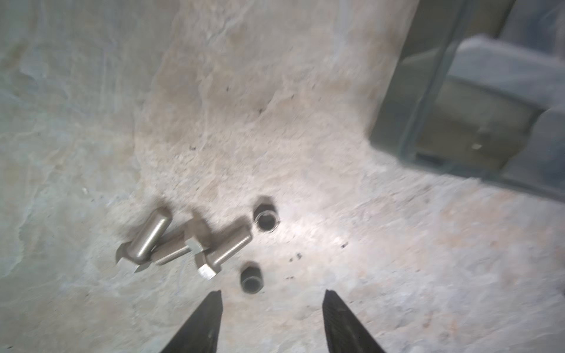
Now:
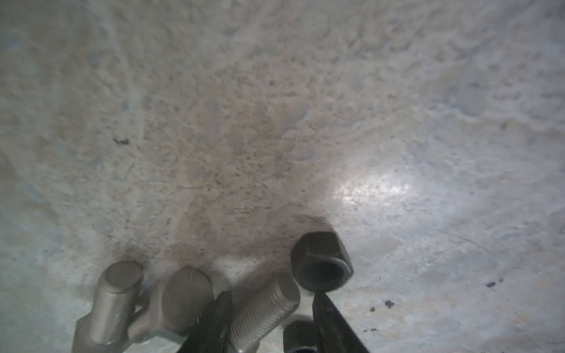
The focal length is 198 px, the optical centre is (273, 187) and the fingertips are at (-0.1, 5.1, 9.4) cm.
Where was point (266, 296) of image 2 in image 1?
[238, 233]
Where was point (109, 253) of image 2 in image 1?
[156, 203]
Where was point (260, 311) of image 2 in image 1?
[233, 241]
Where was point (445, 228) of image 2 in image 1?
[319, 210]
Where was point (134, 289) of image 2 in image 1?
[170, 221]
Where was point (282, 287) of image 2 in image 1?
[247, 229]
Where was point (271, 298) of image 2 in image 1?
[240, 234]
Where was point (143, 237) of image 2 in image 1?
[180, 195]
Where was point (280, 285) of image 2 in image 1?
[246, 228]
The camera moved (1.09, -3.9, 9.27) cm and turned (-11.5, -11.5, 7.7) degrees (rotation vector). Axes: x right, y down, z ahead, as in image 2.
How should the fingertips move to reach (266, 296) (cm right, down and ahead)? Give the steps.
In image 1: (238, 233)
Lens distortion: small
With the camera's turn undone = (238, 233) rotated by (11.5, 11.5, -7.7) degrees = (282, 194)
Parallax in y = 194 - 296 = -102 px
Pixels from centre = 194 - 187 = 7 px
Depth = (focal length * move down - pixels from centre * move ahead) / parallax = (198 * (-3.9) - 7 * 9.27) / (-102) = (-772.2 - 64.89) / (-102) = -837.09 / (-102) = 8.2 cm
Right of the camera: about -0.3 cm
Down from the camera: about 4.2 cm
From the fingertips = (right, down, depth) - fingertips = (-0.3, 4.2, 8.2) - (-0.1, 5.1, 9.4) = (-0.2, -0.9, -1.2) cm
Would the fingertips close on that exact spot? maybe
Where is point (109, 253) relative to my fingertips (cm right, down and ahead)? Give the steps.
In image 1: (156, 203)
Lens distortion: small
With the camera's turn undone = (156, 203) rotated by (11.5, 11.5, -7.7) degrees = (205, 175)
Parallax in x = 205 - 109 = 96 px
Pixels from centre = 205 - 273 = -68 px
Depth = (focal length * move right - pixels from centre * move ahead) / parallax = (198 * 1.09 - (-68) * 9.27) / 96 = (215.82 - (-630.36)) / 96 = 846.18 / 96 = 8.8 cm
Right of the camera: about -7.3 cm
Down from the camera: about 2.7 cm
From the fingertips = (right, down, depth) - fingertips = (-7.3, 2.7, 8.8) - (-0.1, 5.1, 9.4) = (-7.2, -2.4, -0.6) cm
Would the fingertips close on that exact spot? no
